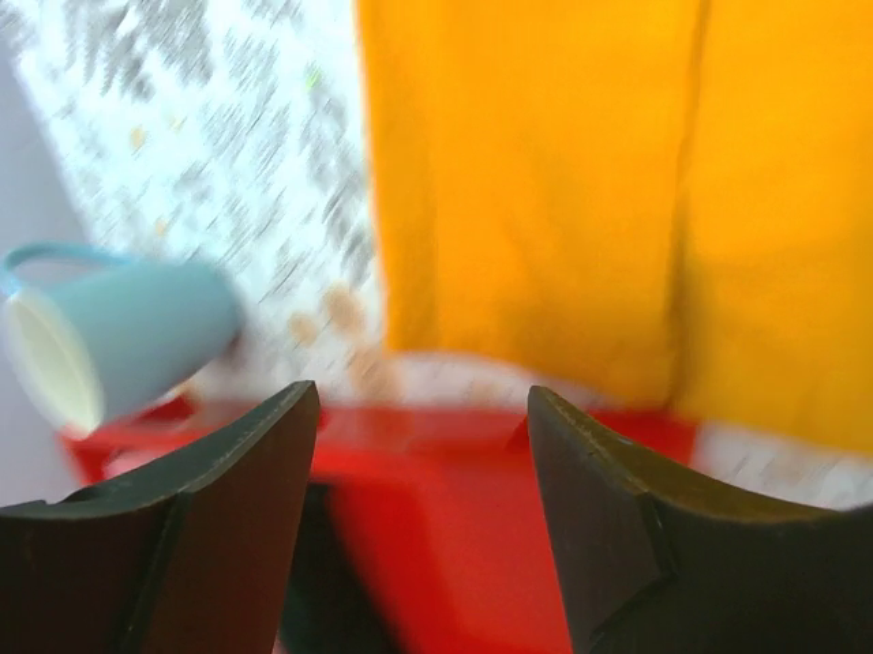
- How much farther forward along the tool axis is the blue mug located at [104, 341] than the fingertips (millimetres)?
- 85 mm.
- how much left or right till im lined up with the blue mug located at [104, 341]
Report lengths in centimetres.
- Left: 16.2 cm.
